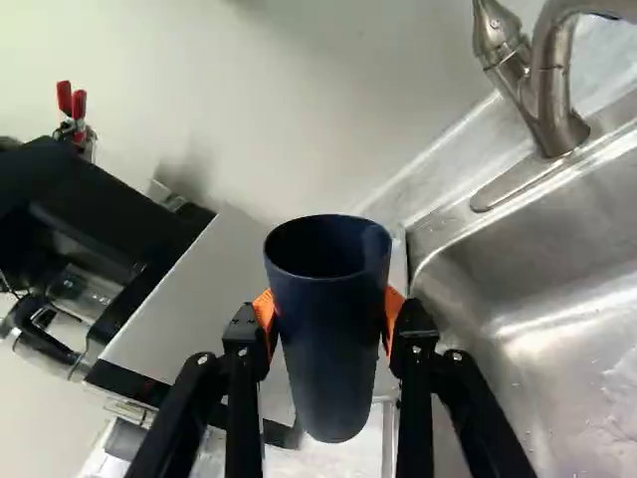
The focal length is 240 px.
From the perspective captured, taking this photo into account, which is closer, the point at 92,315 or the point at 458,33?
the point at 458,33

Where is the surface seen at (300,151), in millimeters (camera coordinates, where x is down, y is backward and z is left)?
(-196, -487, 56)

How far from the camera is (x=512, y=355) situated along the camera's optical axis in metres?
0.397

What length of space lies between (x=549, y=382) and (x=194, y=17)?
77.8cm

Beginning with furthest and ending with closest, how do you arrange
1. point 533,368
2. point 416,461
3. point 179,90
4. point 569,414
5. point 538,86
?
point 179,90, point 533,368, point 569,414, point 538,86, point 416,461

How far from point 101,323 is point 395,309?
1.337 ft

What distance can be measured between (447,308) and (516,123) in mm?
310

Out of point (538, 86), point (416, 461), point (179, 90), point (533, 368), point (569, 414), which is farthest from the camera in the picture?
point (179, 90)

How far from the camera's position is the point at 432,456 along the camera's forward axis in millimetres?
81

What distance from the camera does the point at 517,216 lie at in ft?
1.078

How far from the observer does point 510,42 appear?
9.39 inches

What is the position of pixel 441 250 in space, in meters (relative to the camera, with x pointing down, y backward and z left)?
(0.005, -0.395, -0.189)

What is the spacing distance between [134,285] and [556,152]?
616 mm

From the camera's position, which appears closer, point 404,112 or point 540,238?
point 540,238

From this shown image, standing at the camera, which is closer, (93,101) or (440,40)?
(440,40)

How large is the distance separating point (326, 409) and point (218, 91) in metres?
0.524

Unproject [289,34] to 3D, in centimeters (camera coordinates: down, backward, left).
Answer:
(-32.8, -36.2, 5.9)

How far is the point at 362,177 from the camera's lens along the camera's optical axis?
1.638 ft

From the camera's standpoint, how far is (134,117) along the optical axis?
1.642 feet

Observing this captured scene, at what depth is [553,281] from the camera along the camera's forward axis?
37.1 centimetres

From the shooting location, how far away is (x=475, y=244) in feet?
1.215

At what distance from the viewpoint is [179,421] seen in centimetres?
9.2

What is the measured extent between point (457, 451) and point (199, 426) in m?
0.313
